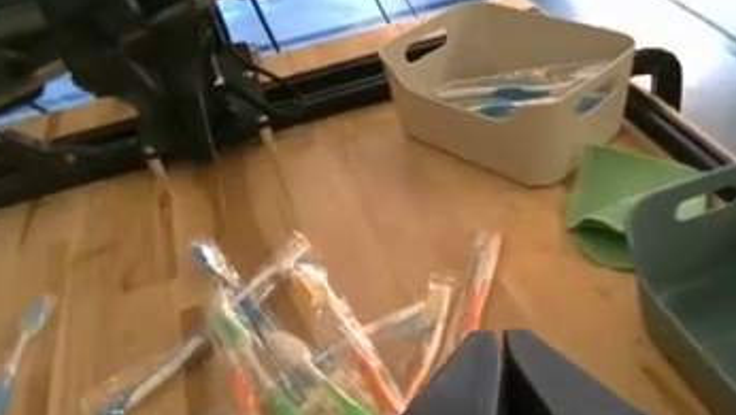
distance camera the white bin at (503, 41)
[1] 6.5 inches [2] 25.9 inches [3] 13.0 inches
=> 2
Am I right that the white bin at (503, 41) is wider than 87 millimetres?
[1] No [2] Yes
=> 2
